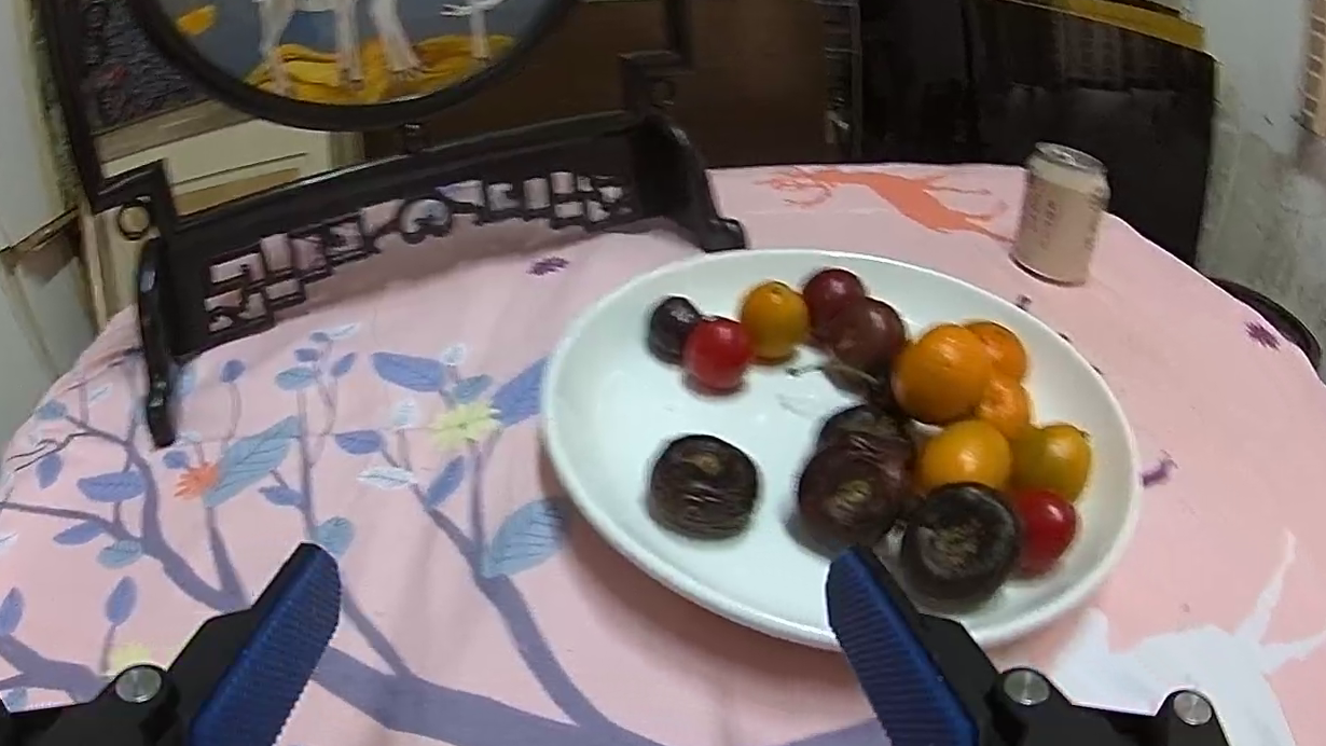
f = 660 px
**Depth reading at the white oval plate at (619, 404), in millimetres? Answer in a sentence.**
From where the picture was taken, the white oval plate at (619, 404) is about 287 millimeters away.

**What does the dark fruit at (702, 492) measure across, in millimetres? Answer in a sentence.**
A grasp on the dark fruit at (702, 492) requires a jaw opening of about 38 millimeters.

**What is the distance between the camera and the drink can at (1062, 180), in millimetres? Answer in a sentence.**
The drink can at (1062, 180) has a depth from the camera of 352 millimeters.

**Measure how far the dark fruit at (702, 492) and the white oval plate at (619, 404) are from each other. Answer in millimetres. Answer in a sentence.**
The distance of the dark fruit at (702, 492) from the white oval plate at (619, 404) is about 77 millimeters.

